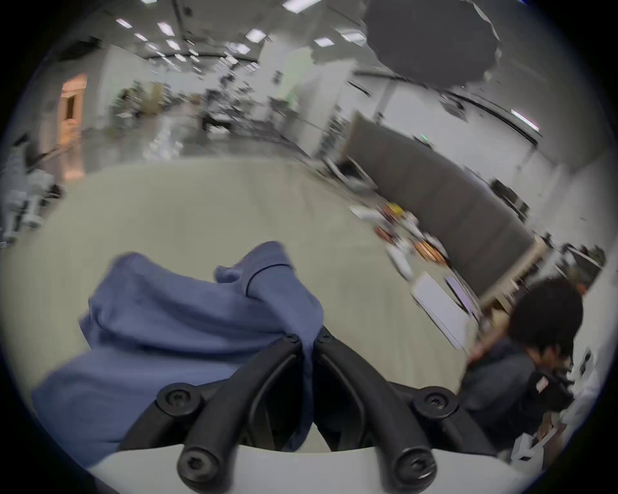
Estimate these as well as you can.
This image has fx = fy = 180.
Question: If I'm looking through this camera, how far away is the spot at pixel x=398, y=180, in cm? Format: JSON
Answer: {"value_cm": 74.6}

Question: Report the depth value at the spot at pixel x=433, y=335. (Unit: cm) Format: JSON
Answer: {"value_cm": 31.7}

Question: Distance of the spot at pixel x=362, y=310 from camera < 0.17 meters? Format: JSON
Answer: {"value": false}

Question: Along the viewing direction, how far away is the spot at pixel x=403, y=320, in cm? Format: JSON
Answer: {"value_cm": 32.7}

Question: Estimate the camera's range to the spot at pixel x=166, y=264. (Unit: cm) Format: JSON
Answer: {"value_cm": 24.9}

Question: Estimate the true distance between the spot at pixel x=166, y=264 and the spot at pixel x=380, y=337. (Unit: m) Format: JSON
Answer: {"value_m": 0.394}

